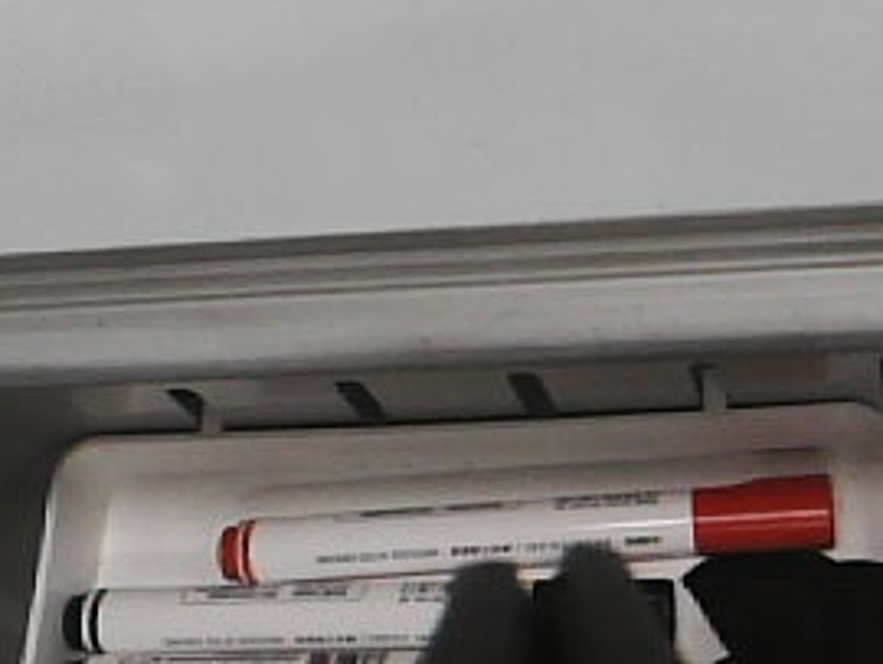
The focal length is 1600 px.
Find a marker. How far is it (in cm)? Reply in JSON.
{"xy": [779, 511], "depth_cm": 35.2}
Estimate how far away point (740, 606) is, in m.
0.35
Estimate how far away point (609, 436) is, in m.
0.36
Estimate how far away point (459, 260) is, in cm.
21.9
